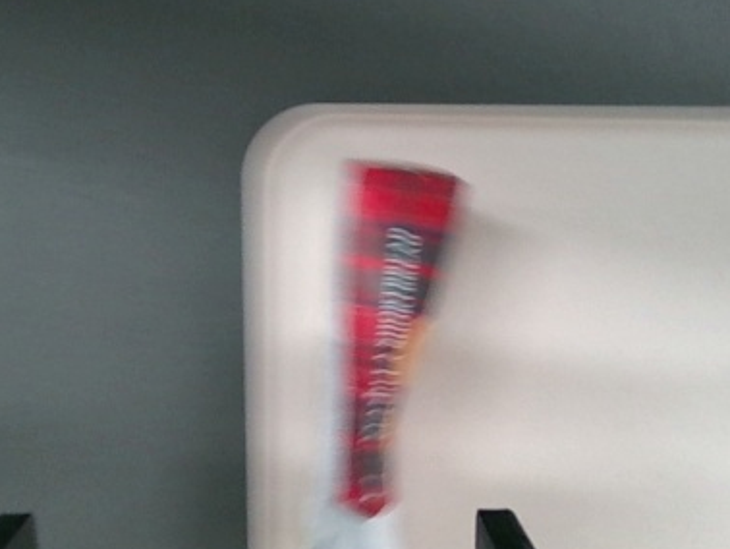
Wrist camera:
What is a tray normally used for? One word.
Holding

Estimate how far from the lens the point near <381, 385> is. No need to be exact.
12 inches

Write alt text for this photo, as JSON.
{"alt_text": "A blurry red and black plaid item with pale lettering lies in a white tray on a dark grey surface."}

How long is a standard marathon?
A standard marathon is about 42.2 kilometres long.

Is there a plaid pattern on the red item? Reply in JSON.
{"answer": "yes"}

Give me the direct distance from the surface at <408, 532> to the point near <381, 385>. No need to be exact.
3 inches

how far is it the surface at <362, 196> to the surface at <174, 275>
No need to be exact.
4 inches

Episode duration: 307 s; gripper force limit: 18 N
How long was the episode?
The episode lasted 307 s.

